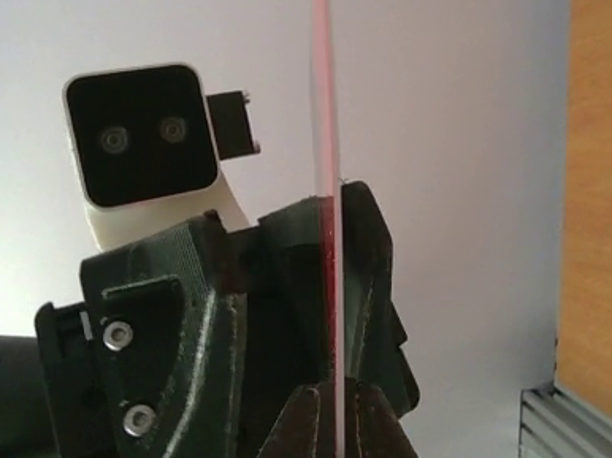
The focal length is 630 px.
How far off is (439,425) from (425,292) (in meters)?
0.173

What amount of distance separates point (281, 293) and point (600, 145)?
21.39 inches

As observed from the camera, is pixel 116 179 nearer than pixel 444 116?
Yes

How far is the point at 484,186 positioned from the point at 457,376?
0.790ft

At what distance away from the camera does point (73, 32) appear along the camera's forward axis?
0.674 metres

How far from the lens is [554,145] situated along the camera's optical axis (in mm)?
761

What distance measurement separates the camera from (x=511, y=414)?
80.2 centimetres

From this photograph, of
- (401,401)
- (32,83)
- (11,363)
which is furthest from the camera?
(32,83)

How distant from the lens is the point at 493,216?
0.763m

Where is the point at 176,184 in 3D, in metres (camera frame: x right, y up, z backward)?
(-0.042, 0.015, -0.203)

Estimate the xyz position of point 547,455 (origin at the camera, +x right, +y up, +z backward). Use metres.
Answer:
(0.286, -0.268, -0.737)

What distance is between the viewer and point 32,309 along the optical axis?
2.296 feet

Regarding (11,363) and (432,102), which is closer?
(11,363)

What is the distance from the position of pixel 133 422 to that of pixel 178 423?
0.072 feet

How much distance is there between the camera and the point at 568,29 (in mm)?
742

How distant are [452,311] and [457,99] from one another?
261 millimetres

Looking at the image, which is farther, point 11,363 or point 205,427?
point 11,363

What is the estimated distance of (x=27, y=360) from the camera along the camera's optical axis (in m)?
0.237

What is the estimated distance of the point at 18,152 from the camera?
680mm

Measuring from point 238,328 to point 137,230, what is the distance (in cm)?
9.7

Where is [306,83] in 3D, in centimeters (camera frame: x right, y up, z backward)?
(0.1, 16.9, -71.6)

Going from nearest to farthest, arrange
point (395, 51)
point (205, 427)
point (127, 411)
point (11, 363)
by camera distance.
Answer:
1. point (205, 427)
2. point (127, 411)
3. point (11, 363)
4. point (395, 51)

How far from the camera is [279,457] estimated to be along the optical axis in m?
0.071
